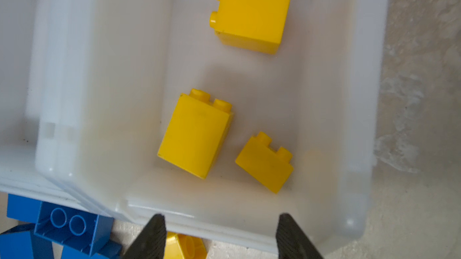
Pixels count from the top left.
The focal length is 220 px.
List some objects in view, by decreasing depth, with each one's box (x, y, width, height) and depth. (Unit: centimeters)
blue toy block: [7, 194, 35, 29]; 17.7 cm
blue toy block: [34, 202, 79, 54]; 16.7 cm
yellow toy block: [235, 132, 58, 61]; 13.9 cm
yellow toy block: [158, 89, 76, 90]; 12.9 cm

